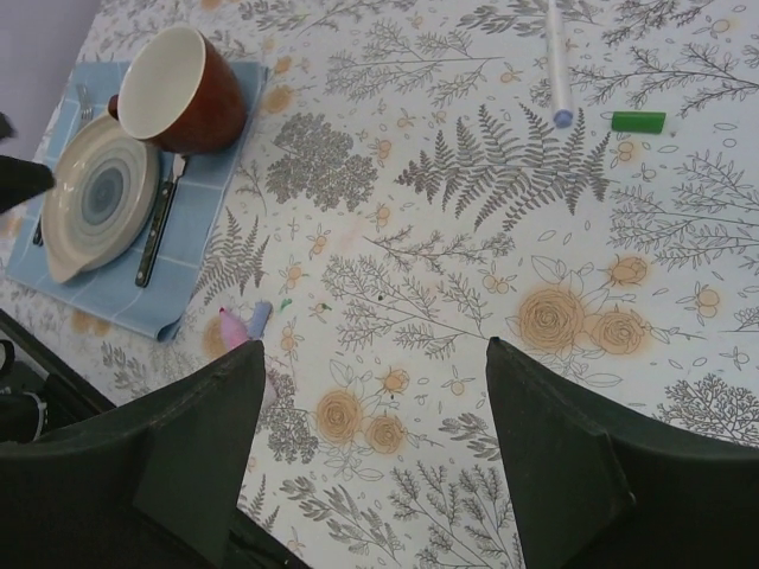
Operator: Tool tip moves 400 millimetres along its heading. Still short of the small purple pen cap at (562, 119) afterwards?
(A) Yes (B) No
Robot: B
Operator: In the photo, does the small purple pen cap at (562, 119) appear to the left of the hand?
(A) No (B) Yes
Robot: A
